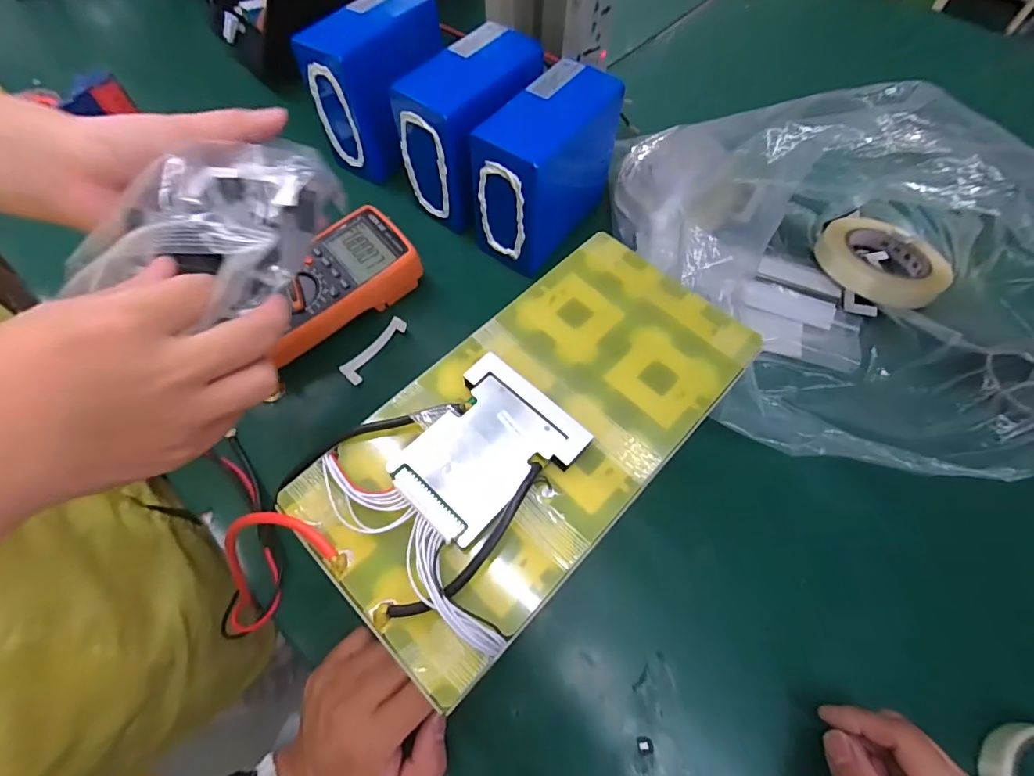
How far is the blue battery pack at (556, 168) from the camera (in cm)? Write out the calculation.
Edge pixels: (620, 79), (478, 244)
Physical span ≈ 22.0 cm
Span in pixels = √((620 − 478)² + (244 − 79)²) = 218 px
Focal length ≈ 470 px
Depth = focal length × physical span ÷ span in pixels = 470 × 22.0 ÷ 218 = 47.4 cm
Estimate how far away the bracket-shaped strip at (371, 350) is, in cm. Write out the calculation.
Edge pixels: (346, 379), (406, 322)
Physical span ≈ 8.1 cm
Span in pixels = √((406 − 346)² + (379 − 322)²) = 83 px
Depth = focal length × physical span ÷ span in pixels = 470 × 8.1 ÷ 83 = 45.9 cm
